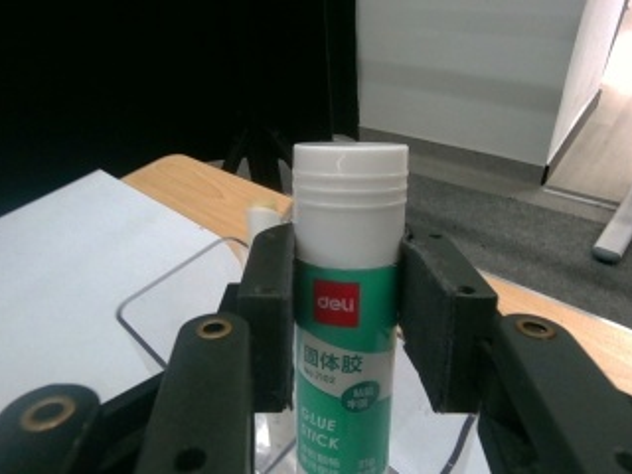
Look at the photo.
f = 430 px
[request] Camera-to-glue stick at pixel 350,297 range in millimeters? Leave out the unit.
[reply] 90
[request] If you measured straight from the glue stick at pixel 350,297 to the spot at 324,313 with a ruler, what would you get in millimeters? Leave out the unit.
[reply] 6
[request] The spot at 10,295 is how far from the camera in millimeters? Leave out the unit.
[reply] 337
[request] Tell me the distance from the camera to the spot at 324,313. I need it in millimeters. Leave out the unit.
[reply] 91
